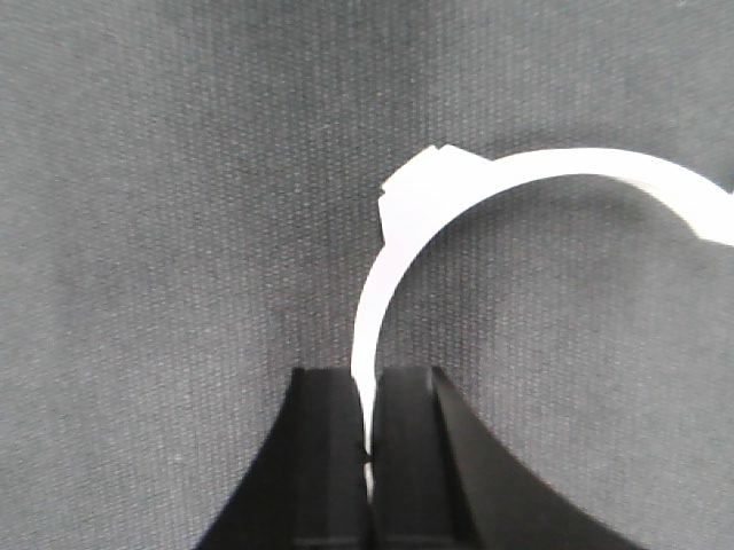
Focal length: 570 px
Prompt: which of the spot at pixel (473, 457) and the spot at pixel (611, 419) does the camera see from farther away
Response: the spot at pixel (611, 419)

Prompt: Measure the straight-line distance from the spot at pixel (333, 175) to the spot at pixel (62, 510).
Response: 13 centimeters

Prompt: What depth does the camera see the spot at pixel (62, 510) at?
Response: 18 centimeters

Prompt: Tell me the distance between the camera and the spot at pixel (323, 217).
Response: 16 centimeters

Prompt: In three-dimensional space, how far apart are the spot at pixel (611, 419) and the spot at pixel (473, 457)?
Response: 11 centimeters

